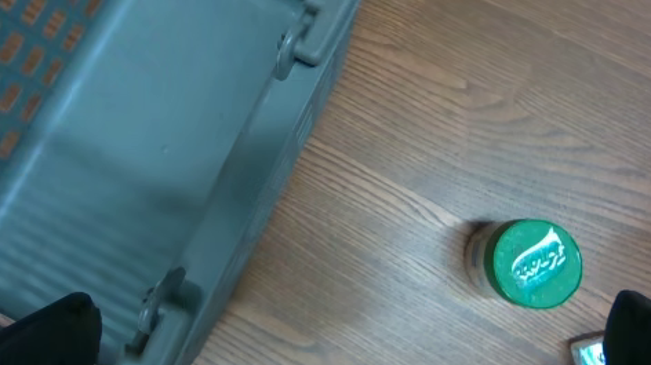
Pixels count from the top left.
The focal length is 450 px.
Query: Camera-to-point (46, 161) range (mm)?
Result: 427 millimeters
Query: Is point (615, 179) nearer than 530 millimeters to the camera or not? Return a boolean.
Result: true
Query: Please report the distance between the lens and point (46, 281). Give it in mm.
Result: 413 millimeters
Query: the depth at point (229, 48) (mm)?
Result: 437 millimeters
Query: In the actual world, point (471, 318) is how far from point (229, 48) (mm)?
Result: 340 millimeters
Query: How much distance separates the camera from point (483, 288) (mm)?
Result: 387 millimeters
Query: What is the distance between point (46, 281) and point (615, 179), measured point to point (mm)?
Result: 533 millimeters
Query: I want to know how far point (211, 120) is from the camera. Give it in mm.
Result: 427 millimeters
